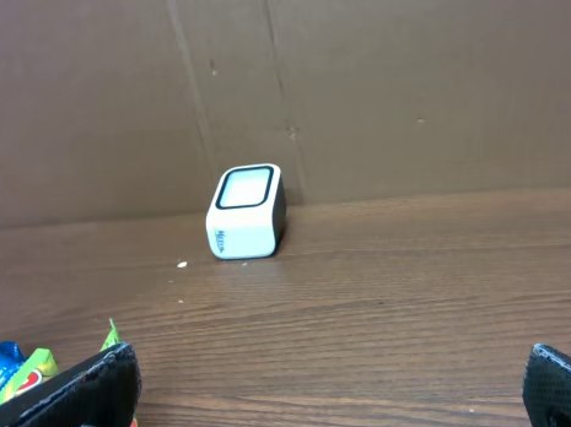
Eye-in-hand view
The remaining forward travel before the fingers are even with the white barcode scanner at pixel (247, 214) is 39 centimeters.
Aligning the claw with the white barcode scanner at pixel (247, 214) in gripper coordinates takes 11 centimeters to the left and 13 centimeters down.
